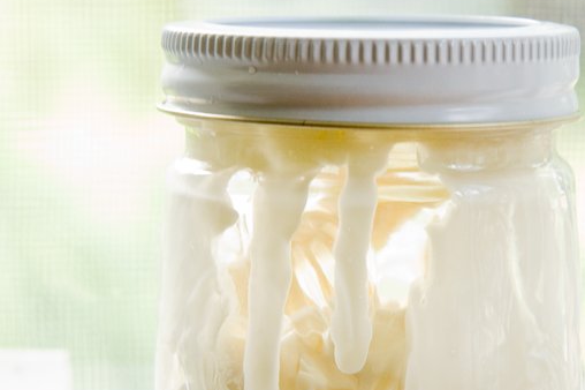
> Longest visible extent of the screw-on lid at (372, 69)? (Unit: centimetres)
It comes to about 6.9 cm.
